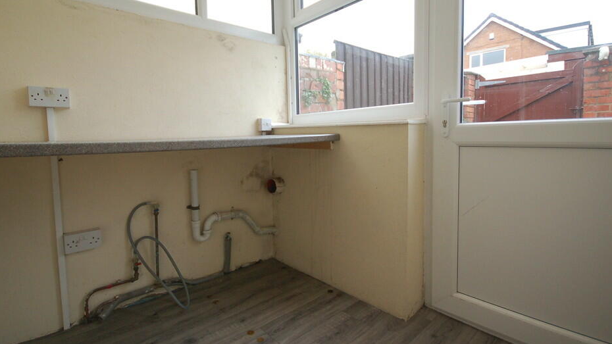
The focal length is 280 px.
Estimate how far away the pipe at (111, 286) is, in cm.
148.3
